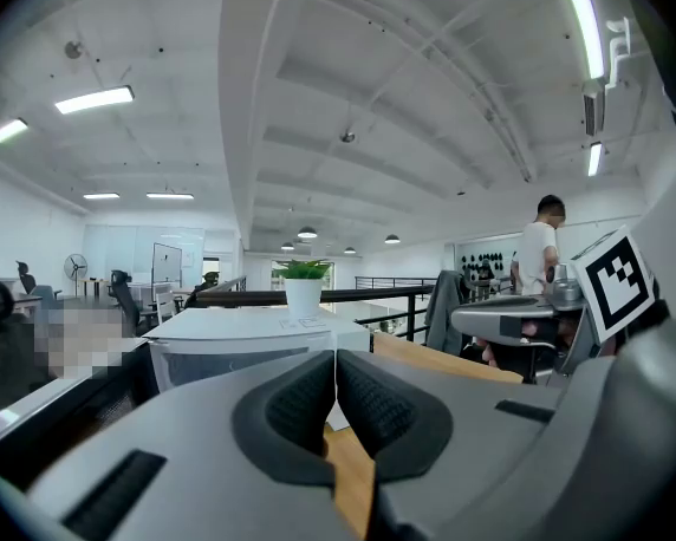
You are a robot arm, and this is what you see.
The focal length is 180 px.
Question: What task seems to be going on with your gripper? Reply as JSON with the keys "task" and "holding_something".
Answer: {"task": "unclear, perhaps approaching the items on the white surface ahead", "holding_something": false}

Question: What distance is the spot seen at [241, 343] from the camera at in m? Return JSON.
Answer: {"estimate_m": 0.29}

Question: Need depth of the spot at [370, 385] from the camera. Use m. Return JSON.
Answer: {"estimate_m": 0.07}

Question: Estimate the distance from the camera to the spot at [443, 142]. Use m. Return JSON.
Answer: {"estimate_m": 2.88}

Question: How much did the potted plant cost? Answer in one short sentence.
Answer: I can't tell its price from the photo.

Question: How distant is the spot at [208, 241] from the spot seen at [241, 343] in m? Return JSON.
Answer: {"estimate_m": 5.97}

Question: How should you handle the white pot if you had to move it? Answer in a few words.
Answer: Grip the pot gently, keeping it upright.

